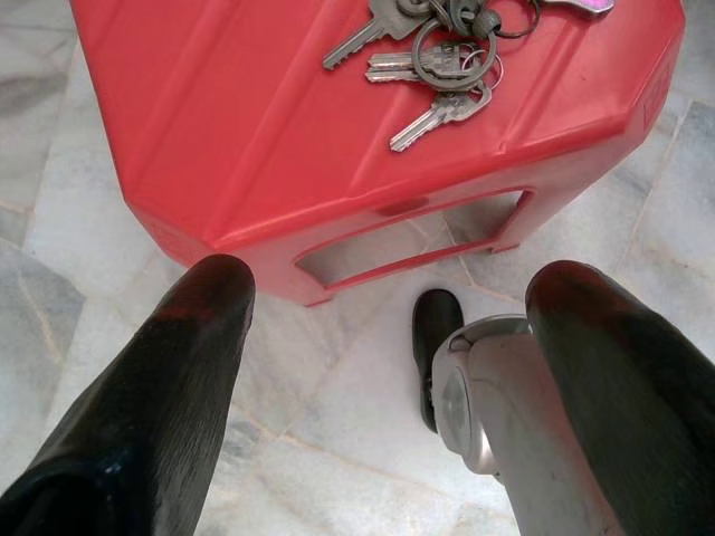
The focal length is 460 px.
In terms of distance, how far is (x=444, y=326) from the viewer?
1.921ft

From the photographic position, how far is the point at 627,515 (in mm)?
70

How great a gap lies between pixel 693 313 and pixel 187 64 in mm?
681

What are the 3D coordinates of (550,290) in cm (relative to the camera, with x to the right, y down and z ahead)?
(4.0, 0.6, 9.6)

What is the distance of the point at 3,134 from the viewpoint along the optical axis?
0.705m

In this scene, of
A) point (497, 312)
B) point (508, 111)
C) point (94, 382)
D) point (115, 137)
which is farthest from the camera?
point (497, 312)

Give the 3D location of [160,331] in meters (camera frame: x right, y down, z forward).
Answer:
(-0.030, 0.010, 0.068)

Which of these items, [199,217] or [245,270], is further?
[199,217]

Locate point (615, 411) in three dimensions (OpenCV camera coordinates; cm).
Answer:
(4.1, 2.3, 7.2)

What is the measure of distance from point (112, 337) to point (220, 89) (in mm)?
584

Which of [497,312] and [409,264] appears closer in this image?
[409,264]

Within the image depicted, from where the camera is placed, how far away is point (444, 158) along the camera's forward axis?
0.679ft

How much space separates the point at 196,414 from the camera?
67 mm

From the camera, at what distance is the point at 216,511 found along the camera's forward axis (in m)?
0.648

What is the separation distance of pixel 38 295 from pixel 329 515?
0.546m

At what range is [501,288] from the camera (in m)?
0.625

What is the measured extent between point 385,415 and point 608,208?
419mm

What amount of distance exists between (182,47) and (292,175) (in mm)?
83

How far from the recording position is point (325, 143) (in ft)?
0.690

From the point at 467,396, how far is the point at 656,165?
514 millimetres

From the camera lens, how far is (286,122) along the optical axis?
212 millimetres

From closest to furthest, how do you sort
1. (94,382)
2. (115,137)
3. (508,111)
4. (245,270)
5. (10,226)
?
(94,382), (245,270), (508,111), (115,137), (10,226)

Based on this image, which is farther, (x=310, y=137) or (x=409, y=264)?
(x=409, y=264)
